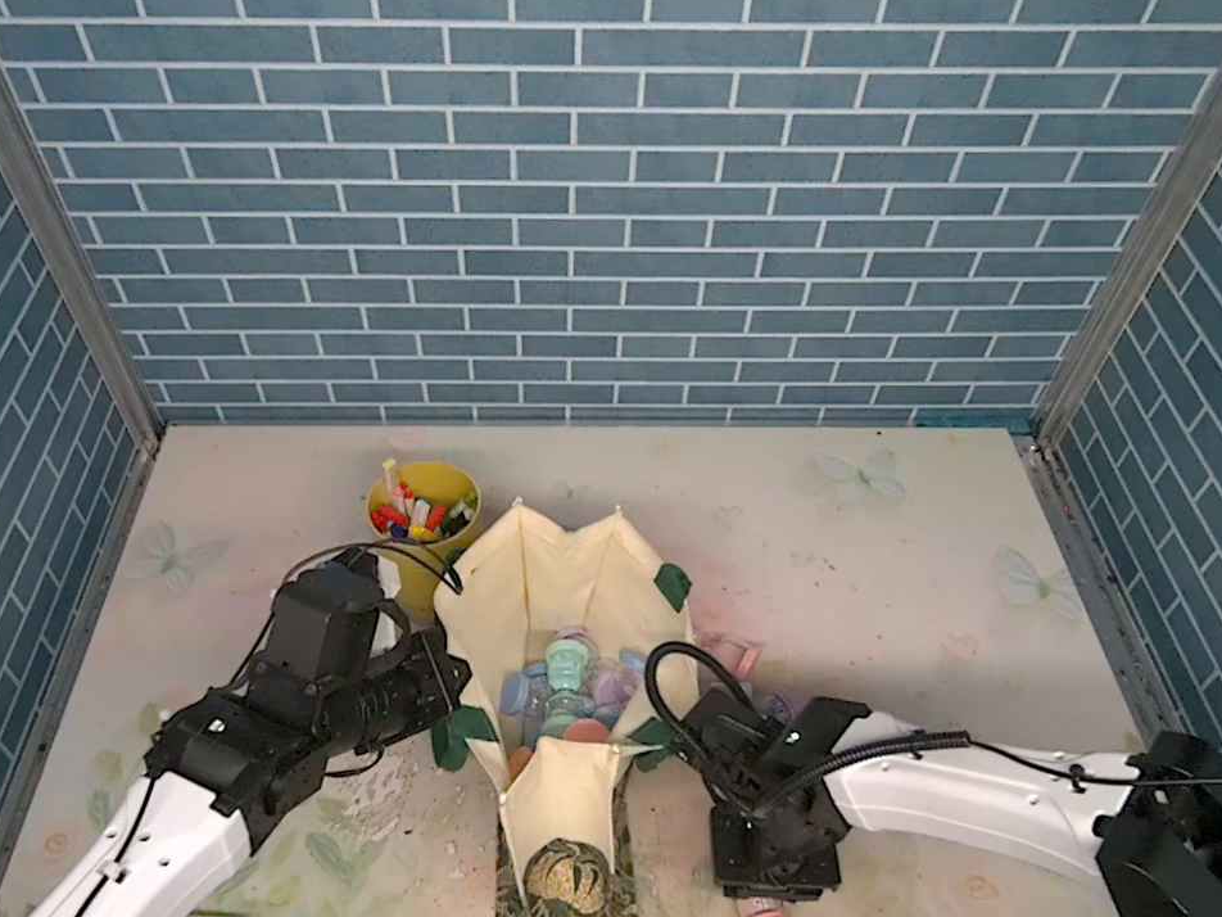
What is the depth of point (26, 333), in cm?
99.8
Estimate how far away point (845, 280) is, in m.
1.103
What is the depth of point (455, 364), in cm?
119.5
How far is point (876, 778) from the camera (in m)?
0.585
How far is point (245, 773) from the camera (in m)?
0.527
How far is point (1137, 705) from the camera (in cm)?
100.6
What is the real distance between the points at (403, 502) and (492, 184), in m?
0.352
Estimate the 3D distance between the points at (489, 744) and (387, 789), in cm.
23.5
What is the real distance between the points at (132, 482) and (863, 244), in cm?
95.1
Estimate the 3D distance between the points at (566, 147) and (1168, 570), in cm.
79.9
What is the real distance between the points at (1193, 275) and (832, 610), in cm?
51.5
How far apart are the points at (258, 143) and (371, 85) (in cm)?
13.9
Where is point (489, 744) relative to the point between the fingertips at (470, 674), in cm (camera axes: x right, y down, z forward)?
2.0, 4.6, -4.7
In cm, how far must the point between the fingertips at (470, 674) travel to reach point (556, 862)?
18.9
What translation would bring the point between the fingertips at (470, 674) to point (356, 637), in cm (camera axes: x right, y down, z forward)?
-5.4, -5.6, -18.4
